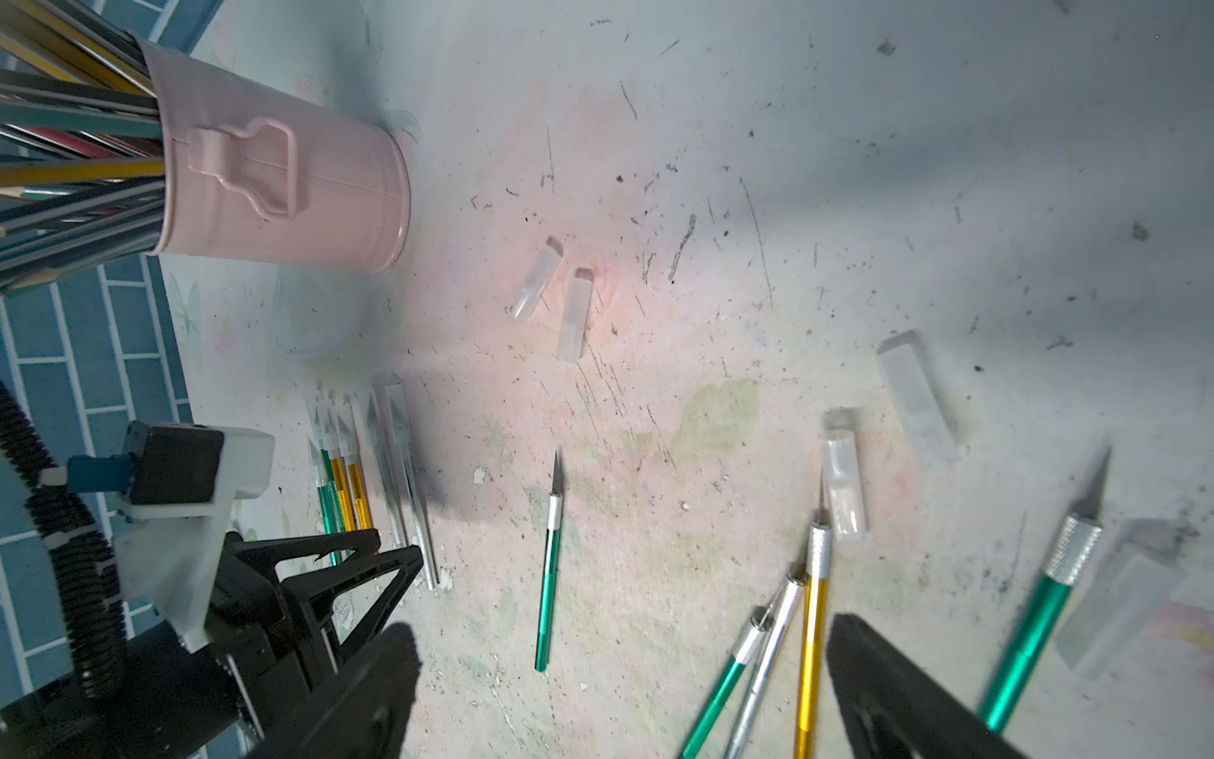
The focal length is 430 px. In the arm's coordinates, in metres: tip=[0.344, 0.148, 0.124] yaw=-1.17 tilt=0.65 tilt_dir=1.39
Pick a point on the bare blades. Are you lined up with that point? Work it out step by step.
Bare blades: at (821, 504)
Going straight down, the gripper lands at: (752, 486)
Gap right in the picture ≈ 0.028 m
Gap up in the picture ≈ -0.002 m
Picture right, in the arm's axes = (cos(yaw), sin(yaw)) = (cos(-1.17), sin(-1.17)) = (0.390, -0.921)
Picture up, in the arm's axes = (-sin(yaw), cos(yaw)) = (0.921, 0.390)
Move = gap right × picture right + gap up × picture up = 0.028 × (0.390, -0.921) + (-0.002) × (0.921, 0.390) = (0.009, -0.027) m
New position = tip + move = (0.344, 0.148) + (0.009, -0.027) = (0.353, 0.121) m
Distance to move = √(0.009² + (-0.027)²) = 0.028 m
Lined up (within 0.02 m)? 0.028 ≥ 0.02, so no
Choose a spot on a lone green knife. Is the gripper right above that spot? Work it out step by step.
Lone green knife: at (548, 577)
Going straight down, the gripper lands at: (752, 486)
Gap right in the picture ≈ -0.116 m
Gap up in the picture ≈ -0.073 m
Picture right, in the arm's axes = (cos(yaw), sin(yaw)) = (cos(-1.17), sin(-1.17)) = (0.390, -0.921)
Picture up, in the arm's axes = (-sin(yaw), cos(yaw)) = (0.921, 0.390)
Move = gap right × picture right + gap up × picture up = -0.116 × (0.390, -0.921) + (-0.073) × (0.921, 0.390) = (-0.112, 0.078) m
New position = tip + move = (0.344, 0.148) + (-0.112, 0.078) = (0.232, 0.226) m
Distance to move = √((-0.112)² + 0.078²) = 0.136 m
Lined up (within 0.02 m)? 0.136 ≥ 0.02, so no
